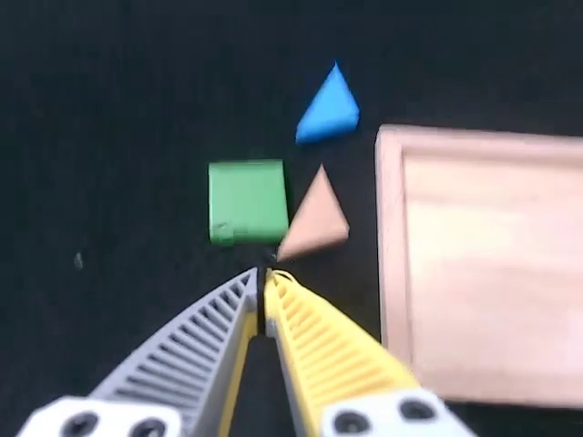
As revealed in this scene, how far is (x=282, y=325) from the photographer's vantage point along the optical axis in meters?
0.10

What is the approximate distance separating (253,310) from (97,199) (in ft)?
0.37

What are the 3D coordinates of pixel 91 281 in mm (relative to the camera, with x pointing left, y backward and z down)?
(81, -178, 29)

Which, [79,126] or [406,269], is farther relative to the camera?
[79,126]

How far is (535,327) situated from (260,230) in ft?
0.39

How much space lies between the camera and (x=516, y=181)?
19.9 cm

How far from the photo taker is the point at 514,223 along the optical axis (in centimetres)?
19.0

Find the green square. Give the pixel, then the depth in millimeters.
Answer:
(247, 201), 185 millimeters

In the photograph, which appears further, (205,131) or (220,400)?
(205,131)

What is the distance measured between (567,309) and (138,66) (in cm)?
23.8

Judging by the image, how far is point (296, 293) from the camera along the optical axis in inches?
4.60

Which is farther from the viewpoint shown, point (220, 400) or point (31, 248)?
point (31, 248)

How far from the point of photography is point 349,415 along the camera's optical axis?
2.84 inches

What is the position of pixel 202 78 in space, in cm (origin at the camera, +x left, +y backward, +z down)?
(4.3, -22.5, -7.3)

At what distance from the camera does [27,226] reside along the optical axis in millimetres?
188

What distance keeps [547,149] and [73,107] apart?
0.785 feet

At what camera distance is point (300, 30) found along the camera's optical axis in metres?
0.24

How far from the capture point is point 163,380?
83 mm
